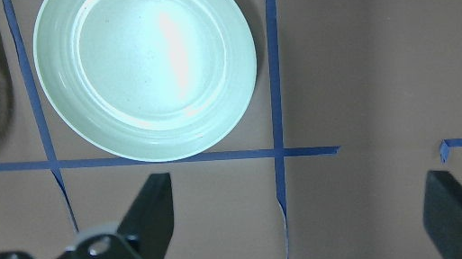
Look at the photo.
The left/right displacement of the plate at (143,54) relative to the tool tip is 5 in left.
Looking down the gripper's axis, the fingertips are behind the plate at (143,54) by 9 in.
